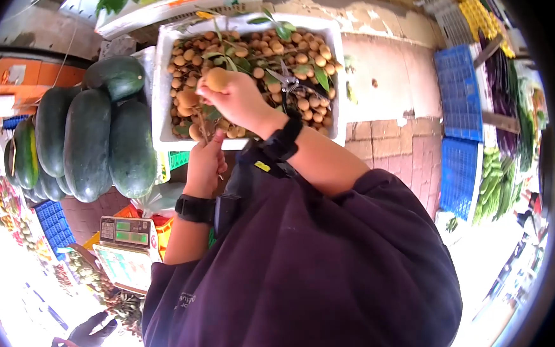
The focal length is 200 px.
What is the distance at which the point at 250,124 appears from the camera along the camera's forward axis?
223mm

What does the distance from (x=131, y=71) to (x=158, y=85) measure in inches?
3.68

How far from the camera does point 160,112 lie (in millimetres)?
458

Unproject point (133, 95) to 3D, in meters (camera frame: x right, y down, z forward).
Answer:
(-0.415, -0.232, 0.421)

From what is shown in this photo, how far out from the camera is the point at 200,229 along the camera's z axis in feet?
0.838

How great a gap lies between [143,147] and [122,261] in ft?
1.465

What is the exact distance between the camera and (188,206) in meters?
0.249

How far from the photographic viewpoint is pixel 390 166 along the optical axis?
1.065 m

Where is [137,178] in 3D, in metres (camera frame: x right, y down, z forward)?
(-0.352, 0.012, 0.400)

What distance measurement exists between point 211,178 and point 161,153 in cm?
34.3

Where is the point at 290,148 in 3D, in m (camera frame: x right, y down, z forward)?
(0.016, -0.029, 0.231)

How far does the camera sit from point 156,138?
1.563ft

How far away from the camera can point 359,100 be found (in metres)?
0.877

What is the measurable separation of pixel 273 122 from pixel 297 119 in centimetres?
3.1

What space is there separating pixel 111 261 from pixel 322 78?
0.927 metres

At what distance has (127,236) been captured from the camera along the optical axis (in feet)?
1.658

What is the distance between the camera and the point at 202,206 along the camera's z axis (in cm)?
26.0

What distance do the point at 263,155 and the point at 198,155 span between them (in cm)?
9.4
